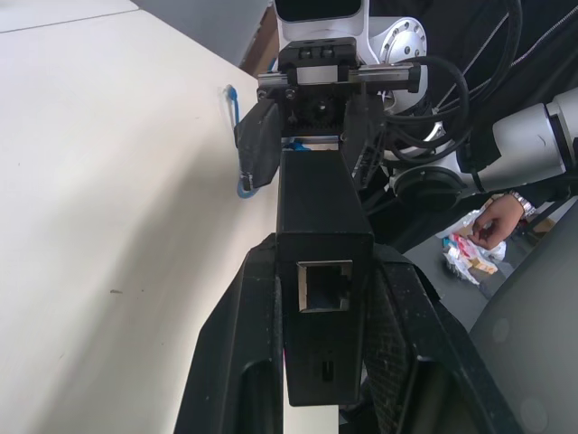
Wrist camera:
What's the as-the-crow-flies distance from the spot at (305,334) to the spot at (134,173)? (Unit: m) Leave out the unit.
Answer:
0.257
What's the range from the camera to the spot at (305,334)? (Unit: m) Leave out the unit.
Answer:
0.086
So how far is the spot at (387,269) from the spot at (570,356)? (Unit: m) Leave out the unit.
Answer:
0.252
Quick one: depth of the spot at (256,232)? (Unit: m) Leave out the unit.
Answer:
0.327
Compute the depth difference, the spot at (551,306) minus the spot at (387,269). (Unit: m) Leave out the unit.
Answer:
0.194
